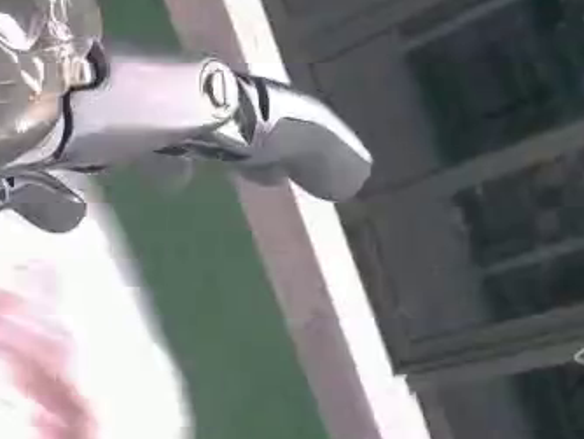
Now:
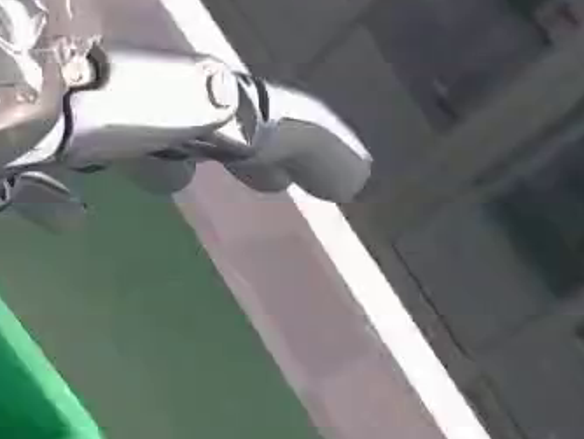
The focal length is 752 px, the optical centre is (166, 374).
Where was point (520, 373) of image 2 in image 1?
[396, 230]
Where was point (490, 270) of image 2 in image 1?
[394, 124]
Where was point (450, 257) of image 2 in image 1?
[359, 104]
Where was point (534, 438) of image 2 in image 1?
[394, 293]
